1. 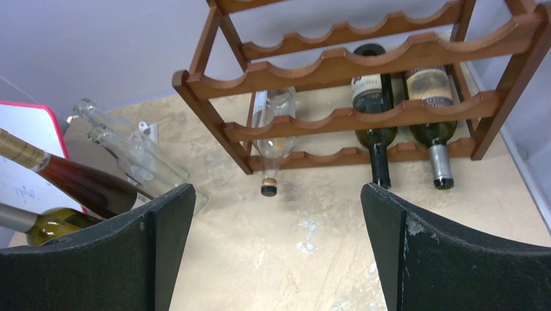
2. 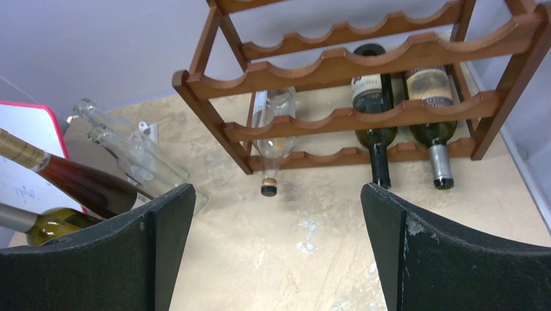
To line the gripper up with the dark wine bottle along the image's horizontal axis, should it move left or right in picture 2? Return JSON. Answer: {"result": "right"}
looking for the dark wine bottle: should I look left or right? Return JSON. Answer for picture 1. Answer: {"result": "right"}
